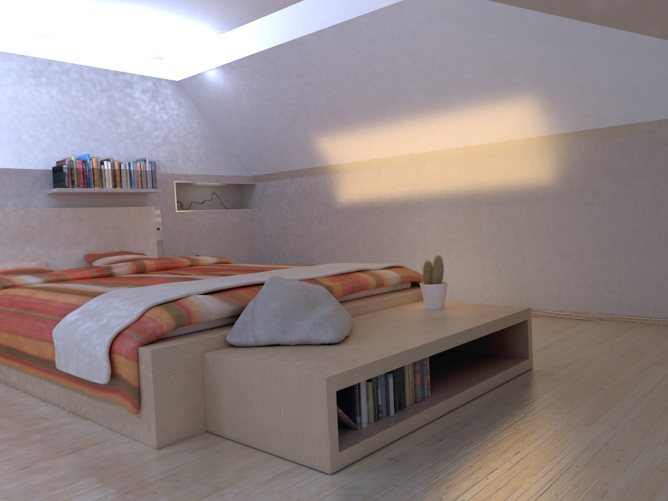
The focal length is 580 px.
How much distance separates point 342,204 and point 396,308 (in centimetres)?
257

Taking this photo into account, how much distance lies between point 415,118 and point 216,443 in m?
3.18

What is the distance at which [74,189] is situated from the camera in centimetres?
463

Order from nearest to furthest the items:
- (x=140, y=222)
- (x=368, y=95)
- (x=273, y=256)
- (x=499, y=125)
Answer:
(x=499, y=125) < (x=368, y=95) < (x=140, y=222) < (x=273, y=256)

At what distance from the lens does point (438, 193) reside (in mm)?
4786

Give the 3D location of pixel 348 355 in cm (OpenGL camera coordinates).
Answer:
(5, -37, -204)

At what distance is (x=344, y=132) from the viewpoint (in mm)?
5040

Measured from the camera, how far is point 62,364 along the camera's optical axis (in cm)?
237

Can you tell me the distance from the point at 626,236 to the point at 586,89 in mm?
1002

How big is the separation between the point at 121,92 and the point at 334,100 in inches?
76.5

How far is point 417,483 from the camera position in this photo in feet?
5.57

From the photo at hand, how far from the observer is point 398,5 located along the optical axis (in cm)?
385

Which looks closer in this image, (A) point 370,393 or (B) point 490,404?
(A) point 370,393

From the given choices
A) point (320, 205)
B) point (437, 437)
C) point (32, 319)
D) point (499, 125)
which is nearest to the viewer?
point (437, 437)

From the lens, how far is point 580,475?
5.58 feet

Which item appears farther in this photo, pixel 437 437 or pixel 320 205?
pixel 320 205

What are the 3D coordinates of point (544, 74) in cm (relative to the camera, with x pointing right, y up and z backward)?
(136, 114, -373)

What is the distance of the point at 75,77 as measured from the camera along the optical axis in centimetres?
487

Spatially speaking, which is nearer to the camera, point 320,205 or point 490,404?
point 490,404

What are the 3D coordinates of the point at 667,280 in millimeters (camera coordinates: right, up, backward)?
(2133, -190, -3698)

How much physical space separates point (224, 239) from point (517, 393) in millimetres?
4071

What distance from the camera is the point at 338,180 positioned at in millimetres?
5518

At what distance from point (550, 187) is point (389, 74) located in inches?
56.6
